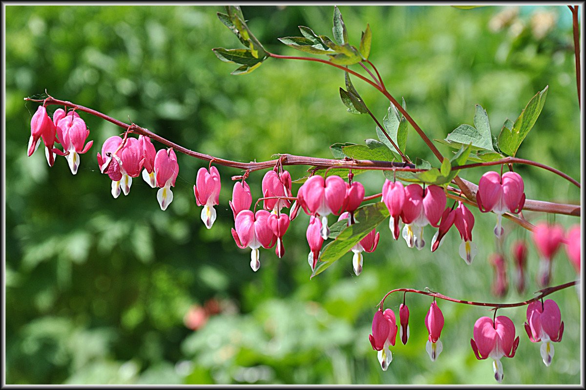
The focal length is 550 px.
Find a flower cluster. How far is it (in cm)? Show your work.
Position in the image: (483, 334)
Edges: (368, 335), (562, 332)
Size in the image = √((562 − 368)² + (335 − 332)²) = 194 px
Physical size ≈ 8.0 cm
Distance = focal length × physical size / size in the image = 550 × 8.0 / 194 = 22.7 cm
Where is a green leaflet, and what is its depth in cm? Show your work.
Position in the image: (351, 234)
Edges: (310, 276), (384, 203)
Size in the image = √((384 − 310)² + (276 − 203)²) = 104 px
Physical size ≈ 3.9 cm
Distance = focal length × physical size / size in the image = 550 × 3.9 / 104 = 20.6 cm
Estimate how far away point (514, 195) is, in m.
0.208
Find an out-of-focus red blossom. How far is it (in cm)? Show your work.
Position in the image: (547, 249)
Edges: (542, 287), (549, 224)
Size in the image = √((549 − 542)² + (287 − 224)²) = 63 px
Physical size ≈ 2.9 cm
Distance = focal length × physical size / size in the image = 550 × 2.9 / 63 = 25.3 cm
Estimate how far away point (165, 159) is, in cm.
23.0
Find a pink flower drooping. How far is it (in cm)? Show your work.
Position in the image: (494, 341)
Edges: (491, 318), (499, 382)
Size in the image = √((499 − 491)² + (382 − 318)²) = 64 px
Physical size ≈ 2.7 cm
Distance = focal length × physical size / size in the image = 550 × 2.7 / 64 = 23.2 cm
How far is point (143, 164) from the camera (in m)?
0.231
